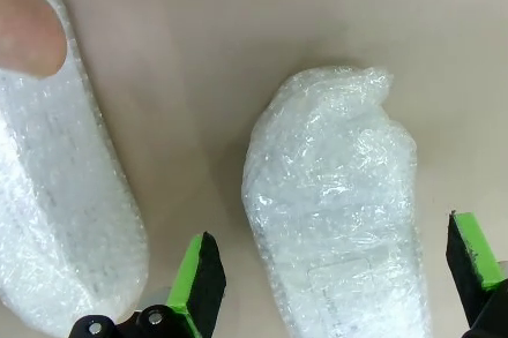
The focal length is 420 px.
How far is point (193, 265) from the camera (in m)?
0.117
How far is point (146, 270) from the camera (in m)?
0.198
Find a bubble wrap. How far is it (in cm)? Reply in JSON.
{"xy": [329, 173], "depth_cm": 12.0}
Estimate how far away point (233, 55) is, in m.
0.188
